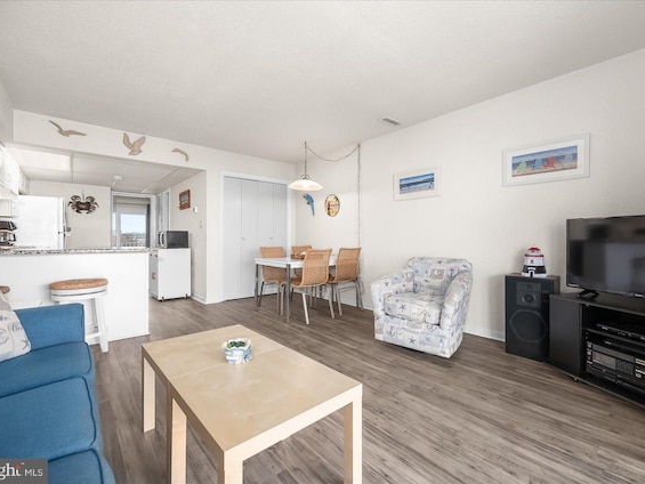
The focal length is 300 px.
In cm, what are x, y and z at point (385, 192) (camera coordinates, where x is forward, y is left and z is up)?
(412, -88, 69)

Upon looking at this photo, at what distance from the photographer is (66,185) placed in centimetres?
685

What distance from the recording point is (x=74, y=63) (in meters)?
2.54

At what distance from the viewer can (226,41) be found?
2.23m

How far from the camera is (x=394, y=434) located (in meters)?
1.58

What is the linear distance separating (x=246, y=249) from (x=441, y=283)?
344 cm

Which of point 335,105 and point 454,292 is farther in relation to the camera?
point 335,105

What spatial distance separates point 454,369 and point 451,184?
2.00m

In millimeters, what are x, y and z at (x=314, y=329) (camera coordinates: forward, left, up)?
(3415, 82, -993)

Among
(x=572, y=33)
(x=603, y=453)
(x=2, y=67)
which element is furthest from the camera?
(x=2, y=67)

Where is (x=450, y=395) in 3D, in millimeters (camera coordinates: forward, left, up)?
(1956, -853, -1019)

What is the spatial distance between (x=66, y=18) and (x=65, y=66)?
0.72m

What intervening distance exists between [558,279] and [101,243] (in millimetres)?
8741

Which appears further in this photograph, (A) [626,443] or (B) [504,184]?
(B) [504,184]

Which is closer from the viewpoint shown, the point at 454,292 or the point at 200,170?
the point at 454,292

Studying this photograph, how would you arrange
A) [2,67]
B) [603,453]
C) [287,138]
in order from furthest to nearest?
[287,138] → [2,67] → [603,453]

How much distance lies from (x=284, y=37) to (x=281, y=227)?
383 cm

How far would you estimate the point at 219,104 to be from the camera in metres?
3.27

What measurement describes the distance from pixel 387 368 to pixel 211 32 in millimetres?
2821

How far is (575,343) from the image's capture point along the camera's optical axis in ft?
6.78

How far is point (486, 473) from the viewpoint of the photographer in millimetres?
1299

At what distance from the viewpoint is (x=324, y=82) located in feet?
9.07

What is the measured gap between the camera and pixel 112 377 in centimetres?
231
